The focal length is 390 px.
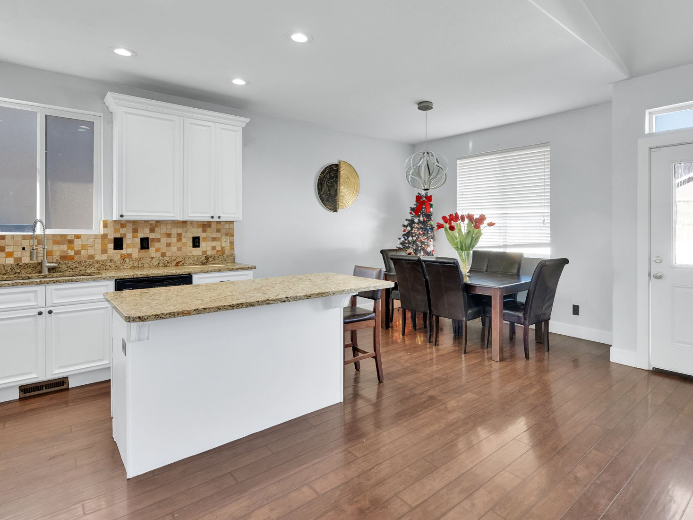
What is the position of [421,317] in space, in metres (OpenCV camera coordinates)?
(1.12, 0.81, 5.59)

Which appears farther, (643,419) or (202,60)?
(202,60)

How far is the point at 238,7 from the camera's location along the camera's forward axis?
244cm

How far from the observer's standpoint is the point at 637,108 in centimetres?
322

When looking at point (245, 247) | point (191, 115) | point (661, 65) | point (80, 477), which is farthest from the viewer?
point (245, 247)

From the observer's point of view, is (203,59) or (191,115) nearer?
(203,59)

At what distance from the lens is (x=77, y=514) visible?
1962mm

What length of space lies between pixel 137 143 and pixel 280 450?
2.95 metres

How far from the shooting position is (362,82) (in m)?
3.62

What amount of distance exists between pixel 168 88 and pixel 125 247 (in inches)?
63.0

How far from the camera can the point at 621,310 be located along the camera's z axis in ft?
11.3

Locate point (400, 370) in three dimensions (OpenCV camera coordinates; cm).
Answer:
(51, 99, 356)

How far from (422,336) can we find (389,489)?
281 centimetres

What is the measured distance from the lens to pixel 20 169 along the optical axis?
12.1 feet

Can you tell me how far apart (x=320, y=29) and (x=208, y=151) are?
6.27 ft

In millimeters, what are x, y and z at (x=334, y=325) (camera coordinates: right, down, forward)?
(-61, 454, 2842)

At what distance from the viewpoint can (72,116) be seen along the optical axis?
383 centimetres

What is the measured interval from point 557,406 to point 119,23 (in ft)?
13.1

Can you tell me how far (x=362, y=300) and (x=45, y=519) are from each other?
13.6ft

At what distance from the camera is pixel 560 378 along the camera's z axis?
3189 millimetres

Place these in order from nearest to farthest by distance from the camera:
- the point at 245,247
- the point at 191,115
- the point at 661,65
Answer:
the point at 661,65
the point at 191,115
the point at 245,247

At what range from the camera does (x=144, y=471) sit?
222 cm

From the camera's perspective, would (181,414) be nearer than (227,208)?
Yes
